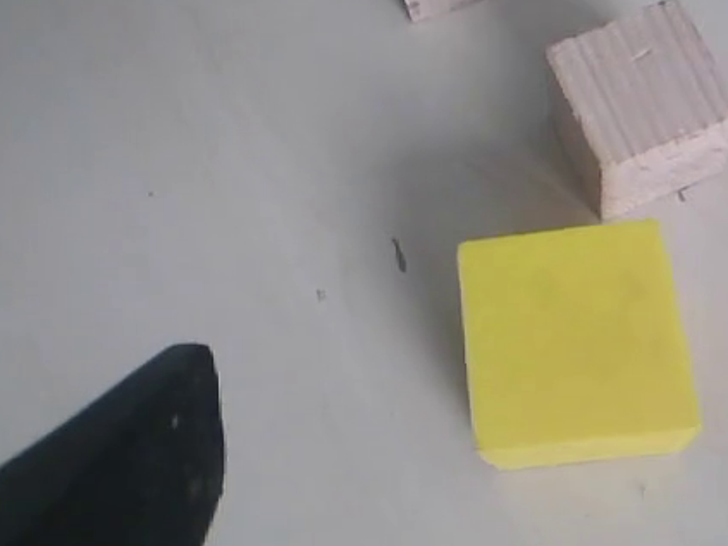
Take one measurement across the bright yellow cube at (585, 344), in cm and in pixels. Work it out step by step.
True size ≈ 6.0 cm
Edge pixels: (467, 358), (682, 333)
Size in pixels = √((682 - 467)² + (358 - 333)²) = 216 px
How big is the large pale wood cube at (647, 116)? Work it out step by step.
True size ≈ 6.5 cm
Edge pixels: (604, 28), (682, 188)
Size in pixels = √((682 - 604)² + (188 - 28)²) = 178 px
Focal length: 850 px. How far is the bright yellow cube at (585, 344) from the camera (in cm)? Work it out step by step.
Depth = focal length × true size / size in pixels = 850 × 6.0 / 216 = 23.6 cm
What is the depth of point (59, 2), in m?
0.394
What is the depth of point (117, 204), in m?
0.346
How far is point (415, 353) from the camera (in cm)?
30.4
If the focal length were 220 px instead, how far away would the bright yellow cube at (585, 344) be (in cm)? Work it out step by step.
Depth = focal length × true size / size in pixels = 220 × 6.0 / 216 = 6.1 cm
